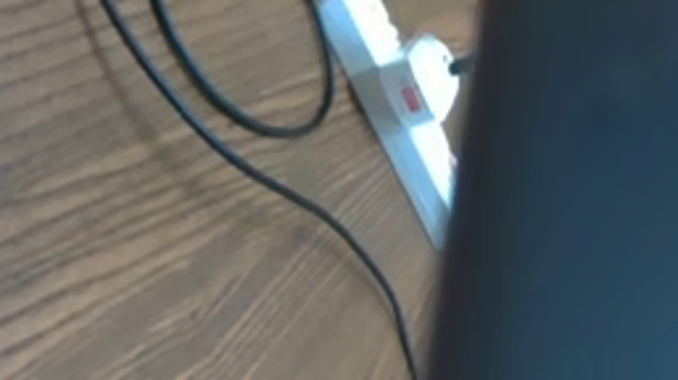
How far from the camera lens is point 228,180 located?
1.412ft

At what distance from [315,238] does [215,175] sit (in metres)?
0.084

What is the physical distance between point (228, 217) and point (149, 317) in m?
0.075

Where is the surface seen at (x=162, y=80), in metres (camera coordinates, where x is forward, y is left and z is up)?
(0.402, 0.076, 0.049)

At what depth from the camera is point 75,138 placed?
354 millimetres

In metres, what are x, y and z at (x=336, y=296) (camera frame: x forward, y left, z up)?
(0.489, -0.001, -0.059)

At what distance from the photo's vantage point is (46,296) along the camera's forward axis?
32.1cm

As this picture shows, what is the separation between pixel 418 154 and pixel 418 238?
60mm

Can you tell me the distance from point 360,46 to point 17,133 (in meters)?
0.277

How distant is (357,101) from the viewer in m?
0.584

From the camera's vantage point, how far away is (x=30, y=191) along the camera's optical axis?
0.328 m

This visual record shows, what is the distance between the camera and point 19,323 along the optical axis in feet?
1.015

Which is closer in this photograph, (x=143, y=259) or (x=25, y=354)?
(x=25, y=354)

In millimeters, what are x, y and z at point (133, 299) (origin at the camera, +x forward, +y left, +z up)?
(356, 76, -42)

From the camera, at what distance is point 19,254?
1.038 ft

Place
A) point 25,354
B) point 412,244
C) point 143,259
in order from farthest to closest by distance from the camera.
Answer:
point 412,244 > point 143,259 > point 25,354

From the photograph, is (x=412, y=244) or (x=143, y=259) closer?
(x=143, y=259)

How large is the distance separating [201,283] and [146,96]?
8.5cm

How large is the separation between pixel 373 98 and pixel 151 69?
211 millimetres

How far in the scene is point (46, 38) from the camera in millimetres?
355

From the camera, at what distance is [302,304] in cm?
45.7

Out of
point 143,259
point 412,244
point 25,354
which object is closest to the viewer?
point 25,354
